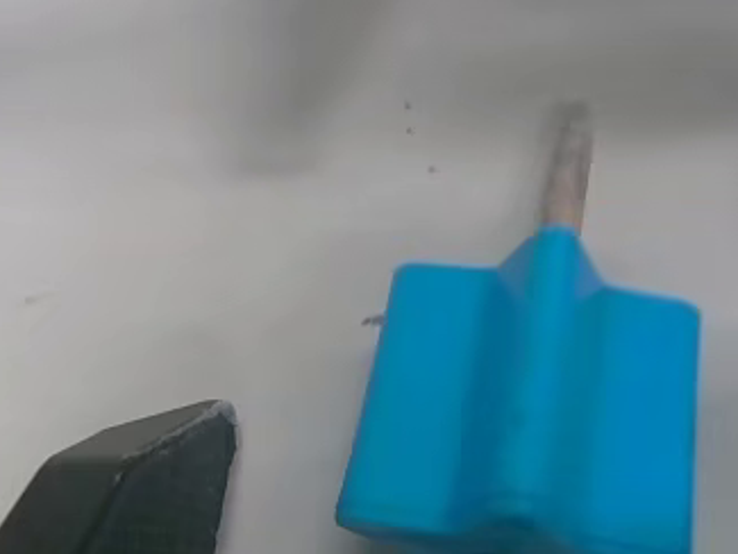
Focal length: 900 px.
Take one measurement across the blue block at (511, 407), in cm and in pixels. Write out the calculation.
Actual size ≈ 3.2 cm
Opposite edges: (368, 382), (692, 439)
Size in the image = √((692 − 368)² + (439 − 382)²) = 329 px
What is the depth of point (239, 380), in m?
0.110
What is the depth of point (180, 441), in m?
0.083
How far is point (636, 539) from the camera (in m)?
0.079
